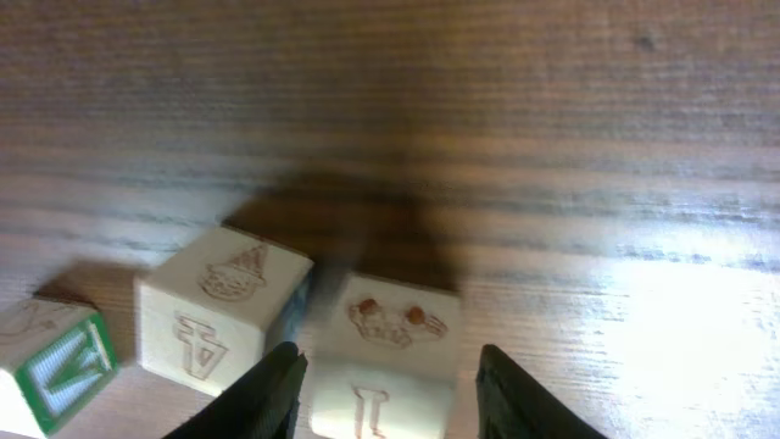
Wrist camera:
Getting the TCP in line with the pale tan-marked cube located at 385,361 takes 0 mm right and 10 mm up.
